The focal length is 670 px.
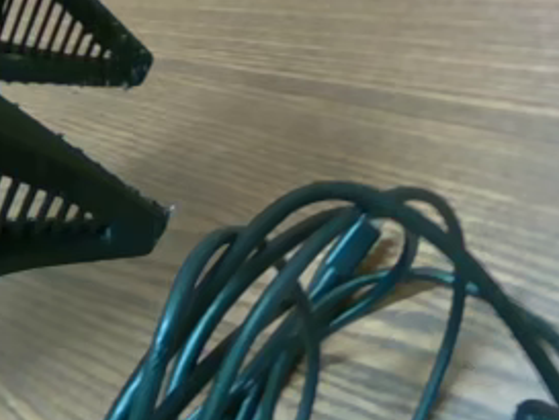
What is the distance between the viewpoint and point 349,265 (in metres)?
0.27

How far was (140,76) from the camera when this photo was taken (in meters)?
0.26

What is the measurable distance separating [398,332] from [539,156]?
89mm

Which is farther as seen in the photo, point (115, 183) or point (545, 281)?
point (545, 281)

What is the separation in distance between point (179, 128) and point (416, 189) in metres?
0.15

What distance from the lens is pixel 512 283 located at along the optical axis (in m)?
0.25

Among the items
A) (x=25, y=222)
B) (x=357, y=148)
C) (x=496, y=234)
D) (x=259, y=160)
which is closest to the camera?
(x=25, y=222)

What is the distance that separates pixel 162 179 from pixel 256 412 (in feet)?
0.48

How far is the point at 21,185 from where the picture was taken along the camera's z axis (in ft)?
0.52

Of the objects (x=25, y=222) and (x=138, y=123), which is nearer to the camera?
(x=25, y=222)

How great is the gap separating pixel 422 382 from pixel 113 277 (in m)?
0.16

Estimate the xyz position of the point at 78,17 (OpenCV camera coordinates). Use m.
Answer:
(-0.075, -0.071, 0.237)

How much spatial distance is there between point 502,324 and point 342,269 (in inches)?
2.38

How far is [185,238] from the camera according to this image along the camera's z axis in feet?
1.07

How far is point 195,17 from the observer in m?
0.43

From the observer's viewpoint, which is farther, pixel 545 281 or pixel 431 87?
pixel 431 87

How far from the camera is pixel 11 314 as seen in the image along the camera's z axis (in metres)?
0.35

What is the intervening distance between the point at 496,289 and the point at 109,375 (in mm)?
171

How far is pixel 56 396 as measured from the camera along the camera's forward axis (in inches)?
12.05

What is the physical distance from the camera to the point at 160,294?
31.4cm

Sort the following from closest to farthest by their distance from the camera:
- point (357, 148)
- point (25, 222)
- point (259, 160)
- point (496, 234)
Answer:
1. point (25, 222)
2. point (496, 234)
3. point (357, 148)
4. point (259, 160)

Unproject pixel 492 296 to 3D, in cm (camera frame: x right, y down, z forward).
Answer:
(7.1, 2.9, 23.6)

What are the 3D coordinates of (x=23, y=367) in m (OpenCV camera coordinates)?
(-0.130, 0.080, 0.325)
